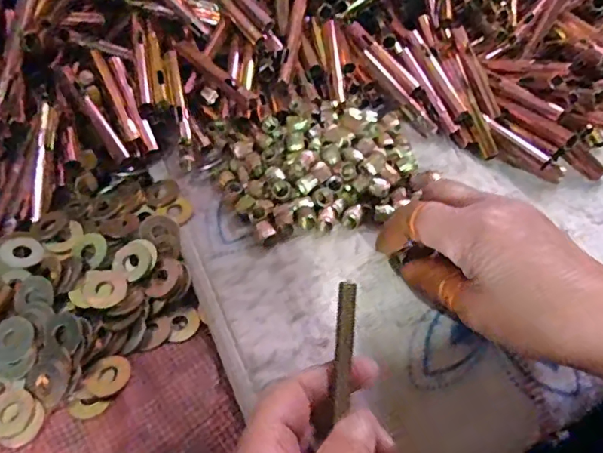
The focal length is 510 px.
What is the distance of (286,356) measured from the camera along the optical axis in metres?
0.274

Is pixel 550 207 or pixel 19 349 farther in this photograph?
pixel 550 207

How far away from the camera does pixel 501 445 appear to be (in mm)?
280

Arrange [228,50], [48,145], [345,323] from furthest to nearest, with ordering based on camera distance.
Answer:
[228,50] > [48,145] > [345,323]

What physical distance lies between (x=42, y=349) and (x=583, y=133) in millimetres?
398

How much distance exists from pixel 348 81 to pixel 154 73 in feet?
0.483

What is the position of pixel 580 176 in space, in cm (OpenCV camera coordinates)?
(20.4, -3.7, 37.7)

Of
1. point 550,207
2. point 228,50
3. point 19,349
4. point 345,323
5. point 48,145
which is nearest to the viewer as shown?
point 345,323

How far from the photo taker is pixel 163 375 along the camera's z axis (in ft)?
0.899

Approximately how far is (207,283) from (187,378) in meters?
0.056

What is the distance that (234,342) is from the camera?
0.914ft

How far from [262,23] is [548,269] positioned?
27.5 cm

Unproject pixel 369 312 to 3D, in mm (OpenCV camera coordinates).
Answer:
(39, 50, 295)

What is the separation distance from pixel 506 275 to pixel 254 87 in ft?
0.773

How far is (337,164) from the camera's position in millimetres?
341

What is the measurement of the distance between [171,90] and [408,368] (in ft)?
0.823

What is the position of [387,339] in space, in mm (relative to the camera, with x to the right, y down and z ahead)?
(48, 63, 285)

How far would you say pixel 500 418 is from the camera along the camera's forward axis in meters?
0.284

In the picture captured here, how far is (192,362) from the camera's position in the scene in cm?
27.7

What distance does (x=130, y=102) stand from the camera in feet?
1.195

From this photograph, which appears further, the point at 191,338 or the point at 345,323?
the point at 191,338

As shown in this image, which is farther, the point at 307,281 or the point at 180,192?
the point at 180,192

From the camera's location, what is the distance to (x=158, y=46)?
15.29 inches
